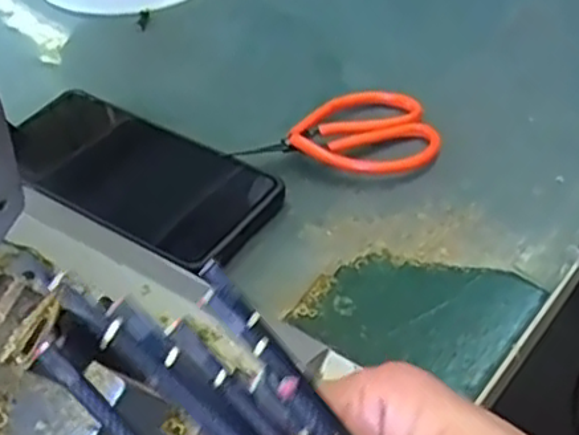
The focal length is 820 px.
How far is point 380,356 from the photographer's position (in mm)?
361

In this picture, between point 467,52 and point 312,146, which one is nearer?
point 312,146

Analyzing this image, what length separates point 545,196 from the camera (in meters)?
0.431

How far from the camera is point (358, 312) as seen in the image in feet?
1.258

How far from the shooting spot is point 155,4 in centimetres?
59.1

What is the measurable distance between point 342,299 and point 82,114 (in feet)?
0.658

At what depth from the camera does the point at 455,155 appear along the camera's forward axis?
1.517 feet

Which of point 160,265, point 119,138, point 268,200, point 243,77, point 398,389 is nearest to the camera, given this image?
point 398,389

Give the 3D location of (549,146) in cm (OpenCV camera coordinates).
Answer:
(14.7, -4.0, 45.8)

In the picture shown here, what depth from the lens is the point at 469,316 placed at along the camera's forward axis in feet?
1.241

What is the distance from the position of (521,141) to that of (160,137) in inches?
8.20

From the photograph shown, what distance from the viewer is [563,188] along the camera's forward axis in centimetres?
43.3

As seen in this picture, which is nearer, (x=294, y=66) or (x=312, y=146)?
(x=312, y=146)

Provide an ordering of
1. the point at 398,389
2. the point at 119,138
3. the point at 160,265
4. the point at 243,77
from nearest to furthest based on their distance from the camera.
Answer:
1. the point at 398,389
2. the point at 160,265
3. the point at 119,138
4. the point at 243,77

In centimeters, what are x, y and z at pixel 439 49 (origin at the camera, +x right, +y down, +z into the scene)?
(9.7, -10.8, 52.6)

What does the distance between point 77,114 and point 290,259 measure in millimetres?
167

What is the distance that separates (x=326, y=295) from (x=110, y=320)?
224 mm

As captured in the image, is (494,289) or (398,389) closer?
(398,389)

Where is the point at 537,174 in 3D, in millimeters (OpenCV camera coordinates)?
(136, -24, 445)

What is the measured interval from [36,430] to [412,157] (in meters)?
0.280

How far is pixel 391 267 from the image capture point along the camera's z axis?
0.403m

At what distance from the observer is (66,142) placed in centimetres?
46.7

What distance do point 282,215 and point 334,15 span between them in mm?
188
